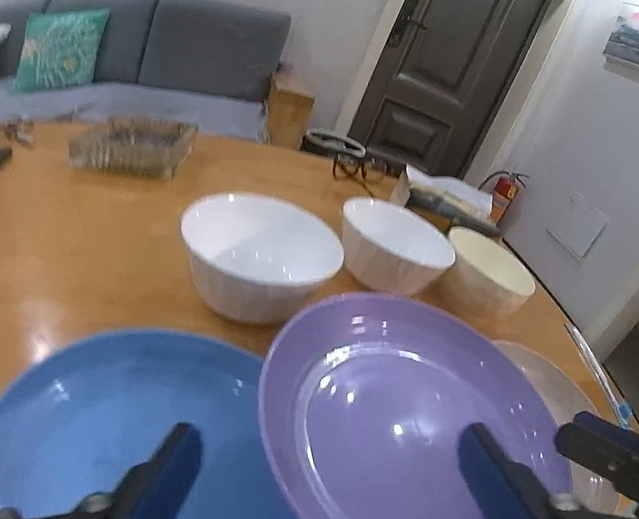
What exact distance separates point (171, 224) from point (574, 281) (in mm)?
1822

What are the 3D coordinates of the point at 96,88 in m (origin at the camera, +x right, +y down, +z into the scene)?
(-0.905, -0.754, 1.199)

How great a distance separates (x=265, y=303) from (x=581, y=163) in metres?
1.995

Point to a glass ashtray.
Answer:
[130, 151]

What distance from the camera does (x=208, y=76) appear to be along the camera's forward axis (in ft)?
4.673

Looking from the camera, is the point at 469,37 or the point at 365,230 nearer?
the point at 365,230

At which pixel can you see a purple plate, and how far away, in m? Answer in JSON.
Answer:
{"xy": [392, 436], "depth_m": 0.185}

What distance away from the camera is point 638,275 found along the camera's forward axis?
3.794 ft

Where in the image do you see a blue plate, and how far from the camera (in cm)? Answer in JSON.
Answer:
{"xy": [104, 436], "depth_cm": 15.1}

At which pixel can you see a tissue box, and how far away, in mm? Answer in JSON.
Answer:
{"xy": [442, 190], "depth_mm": 519}

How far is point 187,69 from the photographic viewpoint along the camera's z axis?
1389 millimetres

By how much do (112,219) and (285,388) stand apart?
26.4 cm

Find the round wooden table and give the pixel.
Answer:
(3, 281)

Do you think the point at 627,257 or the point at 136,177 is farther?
the point at 627,257

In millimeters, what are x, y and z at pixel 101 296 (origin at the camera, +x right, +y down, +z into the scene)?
(-162, 20, 238)

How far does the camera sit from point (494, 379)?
23.0 centimetres

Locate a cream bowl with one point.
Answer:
(491, 274)

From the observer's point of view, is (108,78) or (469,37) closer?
(108,78)

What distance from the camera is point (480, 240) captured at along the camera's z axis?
42.1 centimetres

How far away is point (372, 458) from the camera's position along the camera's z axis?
6.67 inches

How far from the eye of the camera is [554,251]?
5.440 feet

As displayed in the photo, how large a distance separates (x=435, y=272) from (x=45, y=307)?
1.047ft

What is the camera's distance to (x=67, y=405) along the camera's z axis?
0.497ft
